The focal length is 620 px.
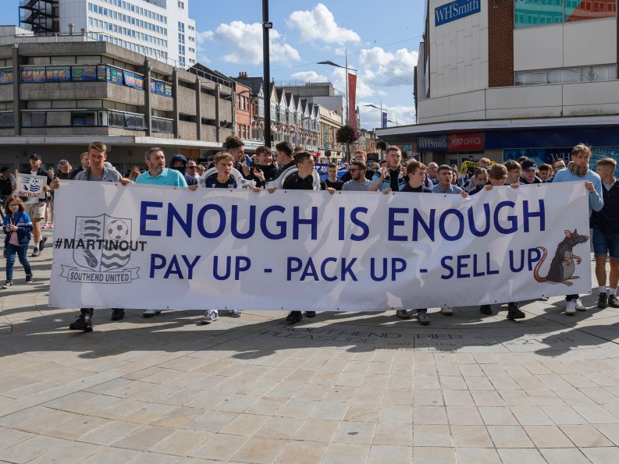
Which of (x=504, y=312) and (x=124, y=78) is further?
(x=124, y=78)

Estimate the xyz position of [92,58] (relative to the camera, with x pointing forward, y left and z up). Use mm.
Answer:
(46131, 15913, 12716)

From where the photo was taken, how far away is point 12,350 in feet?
19.8

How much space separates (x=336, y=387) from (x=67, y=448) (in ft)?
6.52

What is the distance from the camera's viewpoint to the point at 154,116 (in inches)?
2068

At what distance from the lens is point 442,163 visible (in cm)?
3013

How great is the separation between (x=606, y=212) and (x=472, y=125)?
789 inches

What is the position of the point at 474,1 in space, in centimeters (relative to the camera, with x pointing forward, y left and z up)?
(2747, -734, 1021)

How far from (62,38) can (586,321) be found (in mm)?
65169

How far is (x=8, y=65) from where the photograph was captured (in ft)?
154

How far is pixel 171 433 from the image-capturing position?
4037 millimetres

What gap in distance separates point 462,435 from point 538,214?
4.11 meters

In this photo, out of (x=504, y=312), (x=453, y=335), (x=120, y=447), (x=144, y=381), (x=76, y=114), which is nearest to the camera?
(x=120, y=447)

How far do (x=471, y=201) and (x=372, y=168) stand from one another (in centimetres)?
678

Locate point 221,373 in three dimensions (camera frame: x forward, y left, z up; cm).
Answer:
(528, 74, -119)

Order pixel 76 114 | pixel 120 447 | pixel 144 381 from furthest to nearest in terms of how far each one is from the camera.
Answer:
1. pixel 76 114
2. pixel 144 381
3. pixel 120 447

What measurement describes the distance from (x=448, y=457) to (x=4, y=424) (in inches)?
115

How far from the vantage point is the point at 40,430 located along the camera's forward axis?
4.12 metres

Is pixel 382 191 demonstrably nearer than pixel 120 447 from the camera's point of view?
No

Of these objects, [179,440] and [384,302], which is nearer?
[179,440]

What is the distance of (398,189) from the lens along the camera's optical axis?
8.74m

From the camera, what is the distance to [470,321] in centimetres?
726

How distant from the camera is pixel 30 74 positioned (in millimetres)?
46340
